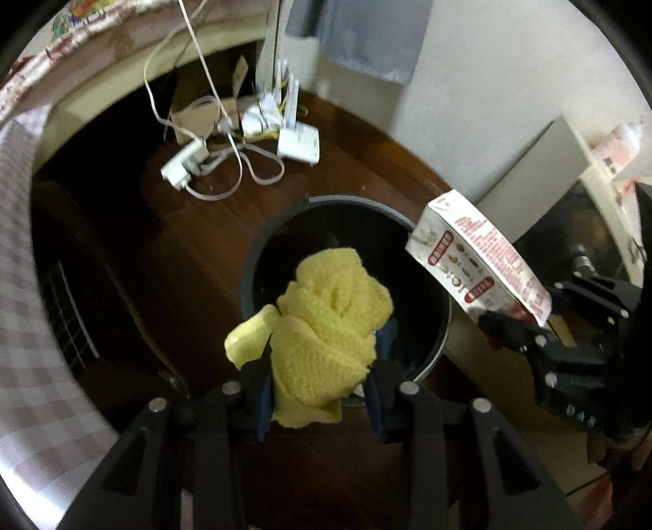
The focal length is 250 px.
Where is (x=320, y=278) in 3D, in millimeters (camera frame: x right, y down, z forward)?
(1, 0, 99)

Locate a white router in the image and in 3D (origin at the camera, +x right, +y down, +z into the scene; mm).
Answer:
(299,143), at (-52, -357, 588)

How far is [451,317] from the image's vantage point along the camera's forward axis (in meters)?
0.258

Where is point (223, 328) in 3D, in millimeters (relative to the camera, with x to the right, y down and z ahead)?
(-186, 99, 455)

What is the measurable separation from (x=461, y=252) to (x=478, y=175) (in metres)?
0.537

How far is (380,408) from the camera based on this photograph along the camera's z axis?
70 mm

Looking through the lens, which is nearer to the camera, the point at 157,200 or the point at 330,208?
the point at 330,208

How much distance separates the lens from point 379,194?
2.036 ft

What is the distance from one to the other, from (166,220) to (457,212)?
1.952 feet

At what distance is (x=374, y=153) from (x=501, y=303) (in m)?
0.641

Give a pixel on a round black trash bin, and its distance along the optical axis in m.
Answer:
[261, 261], 0.270 m

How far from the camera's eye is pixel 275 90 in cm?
66.4

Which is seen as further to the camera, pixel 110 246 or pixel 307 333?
pixel 110 246

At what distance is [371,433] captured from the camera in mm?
427

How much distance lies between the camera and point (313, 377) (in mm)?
82

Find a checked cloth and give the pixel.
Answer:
(28, 285)

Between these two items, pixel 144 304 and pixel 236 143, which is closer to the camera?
pixel 144 304

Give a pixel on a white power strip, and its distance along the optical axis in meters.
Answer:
(183,163), 0.509 meters

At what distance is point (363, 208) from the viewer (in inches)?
11.81

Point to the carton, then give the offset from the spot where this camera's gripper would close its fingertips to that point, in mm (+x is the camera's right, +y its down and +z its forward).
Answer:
[476,256], offset (94, -48, -4)

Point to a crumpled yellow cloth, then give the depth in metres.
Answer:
[326, 317], 0.090 metres

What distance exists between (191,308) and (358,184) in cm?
50.4

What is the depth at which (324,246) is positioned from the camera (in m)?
0.384
